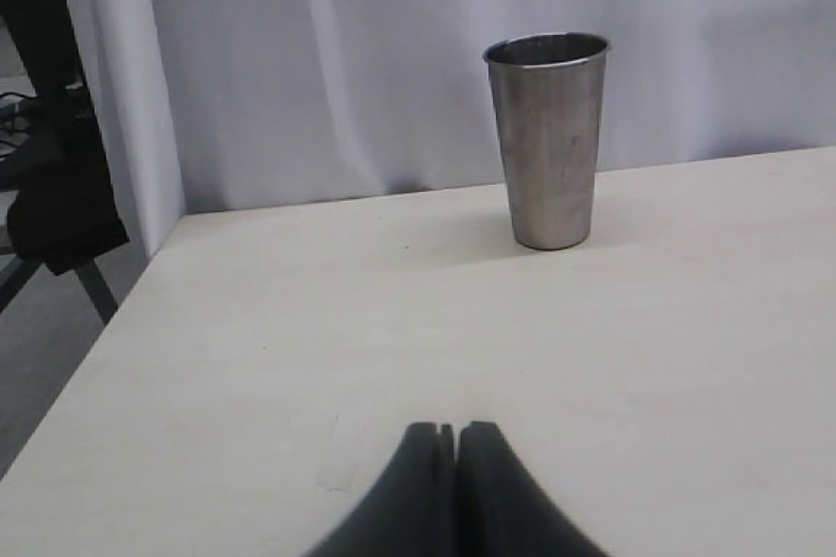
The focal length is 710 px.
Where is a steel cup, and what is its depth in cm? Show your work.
Position in the image: (548, 138)
Edges: (543, 35), (578, 243)
Span in the image = √((578 - 543)² + (243 - 35)²) = 211 px
Actual span ≈ 16.2 cm
Distance = focal length · actual span / span in the image = 710 · 16.2 / 211 = 54.5 cm
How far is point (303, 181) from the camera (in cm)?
67.5
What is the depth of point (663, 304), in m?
0.48
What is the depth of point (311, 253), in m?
0.60
